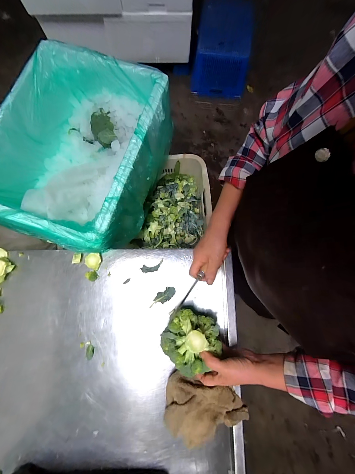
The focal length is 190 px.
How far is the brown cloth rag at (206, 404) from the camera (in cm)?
42.3
